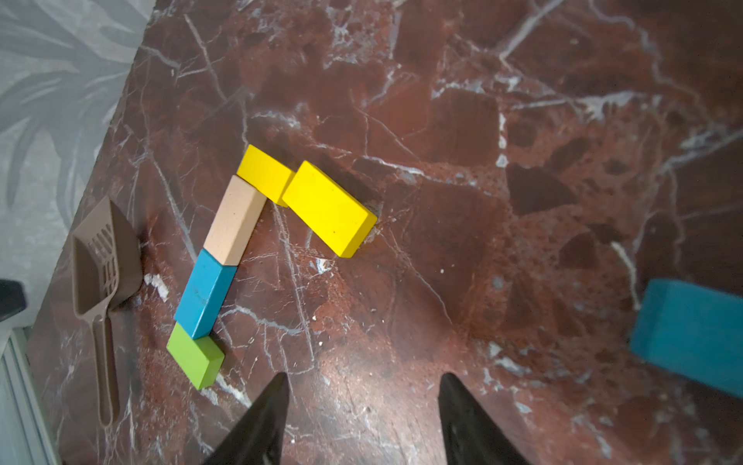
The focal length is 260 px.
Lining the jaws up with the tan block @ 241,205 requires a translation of 93 mm left and 18 mm up.
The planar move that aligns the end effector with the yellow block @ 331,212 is 21 mm left and 27 mm up.
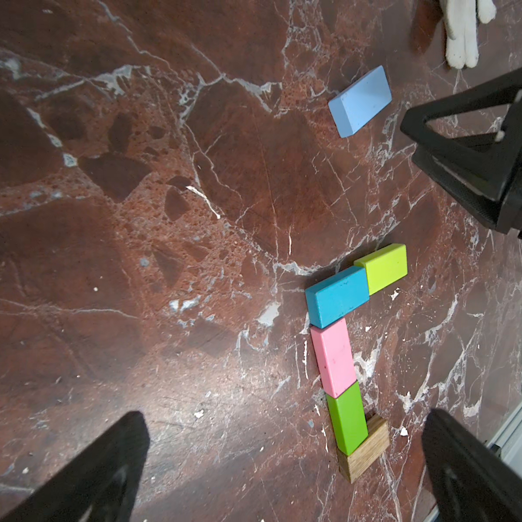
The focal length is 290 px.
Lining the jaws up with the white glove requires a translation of 193 mm right and 167 mm up.
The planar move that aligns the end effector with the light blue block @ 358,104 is 59 mm right and 86 mm up.
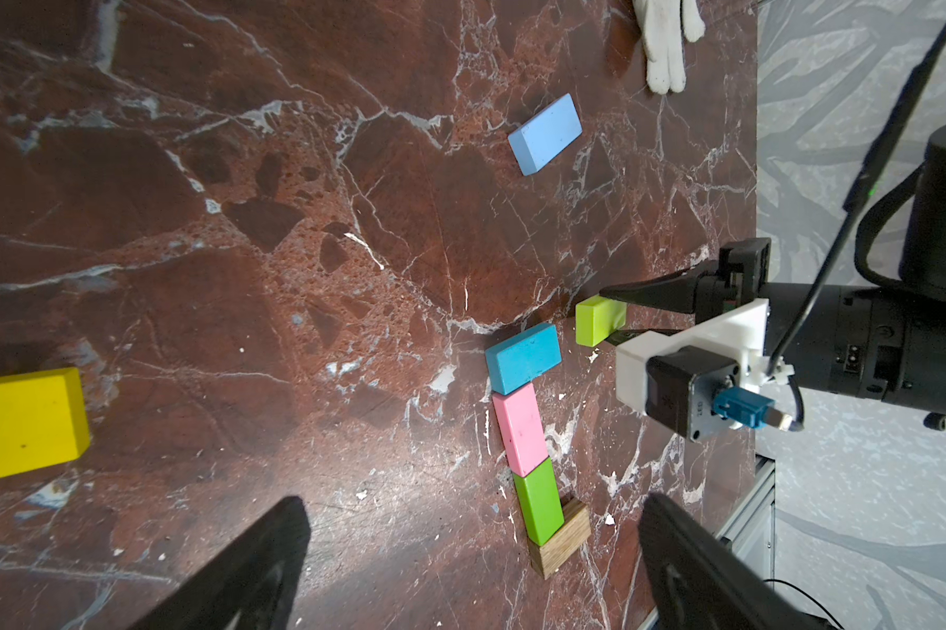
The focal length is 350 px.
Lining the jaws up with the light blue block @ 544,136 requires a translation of 50 mm right and 79 mm up.
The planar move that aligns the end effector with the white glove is 179 mm right and 168 mm up.
